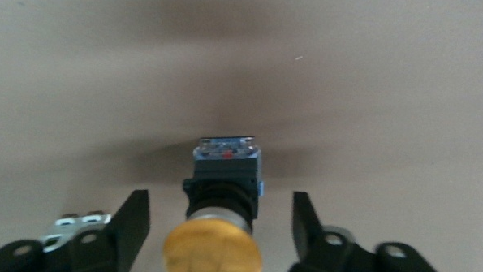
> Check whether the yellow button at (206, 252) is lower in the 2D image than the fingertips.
Yes.
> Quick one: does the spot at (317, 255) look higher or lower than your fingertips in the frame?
In the frame, the spot at (317, 255) appears lower than the fingertips.
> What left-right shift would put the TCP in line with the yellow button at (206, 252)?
Measured sideways from the fingers, the position of the yellow button at (206, 252) is 0.003 m to the left.
